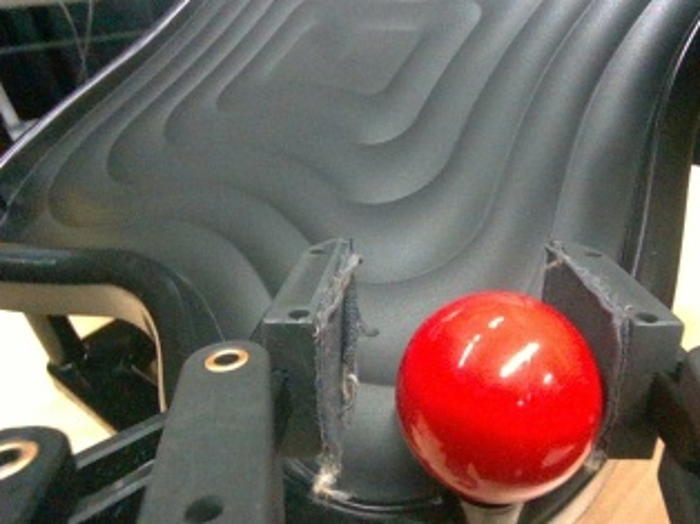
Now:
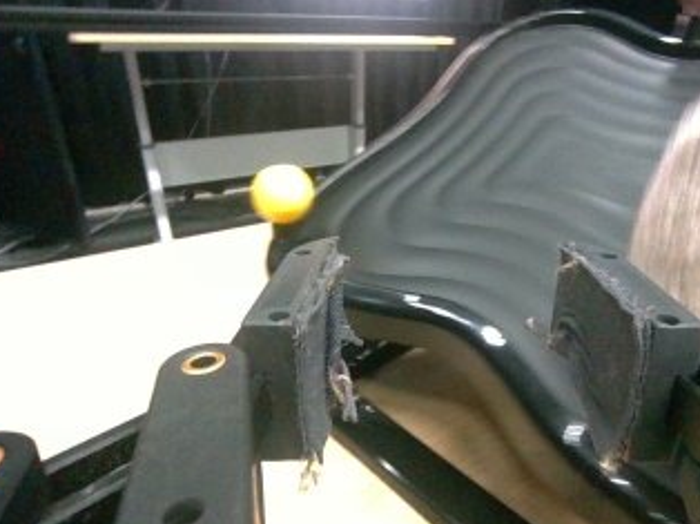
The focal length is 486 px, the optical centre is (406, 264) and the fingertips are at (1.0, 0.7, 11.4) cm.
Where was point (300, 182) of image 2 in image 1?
out of view
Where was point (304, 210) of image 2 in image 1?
out of view
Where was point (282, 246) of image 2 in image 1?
out of view
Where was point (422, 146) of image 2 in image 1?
[156, 71]
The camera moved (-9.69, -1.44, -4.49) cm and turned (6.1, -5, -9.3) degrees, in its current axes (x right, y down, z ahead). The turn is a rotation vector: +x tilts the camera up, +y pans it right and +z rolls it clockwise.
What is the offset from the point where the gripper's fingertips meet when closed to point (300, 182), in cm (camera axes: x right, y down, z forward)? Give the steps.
Match in image 1: out of view, so can't triangulate
Depth ~ 26.6 cm
Right of the camera = (x - centre x) * depth / focal length = (300 - 406) * 26.6 / 486 = -5.8 cm
Down from the camera = (y - centre y) * depth / focal length = (182 - 264) * 26.6 / 486 = -4.5 cm
From the fingertips = (right, down, depth) - fingertips = (-5.8, -4.5, 26.6) - (1.0, 0.7, 11.4) = (-6.8, -5.2, 15.2) cm
Would closing now pinch that exact spot? no
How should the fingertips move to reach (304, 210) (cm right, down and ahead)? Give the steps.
Match in image 1: out of view, so can't triangulate
Depth ~ 26.8 cm
Right of the camera = (x - centre x) * depth / focal length = (304 - 406) * 26.8 / 486 = -5.6 cm
Down from the camera = (y - centre y) * depth / focal length = (210 - 264) * 26.8 / 486 = -3.0 cm
From the fingertips = (right, down, depth) - fingertips = (-5.6, -3.0, 26.8) - (1.0, 0.7, 11.4) = (-6.6, -3.7, 15.4) cm
Would closing now pinch that exact spot? no
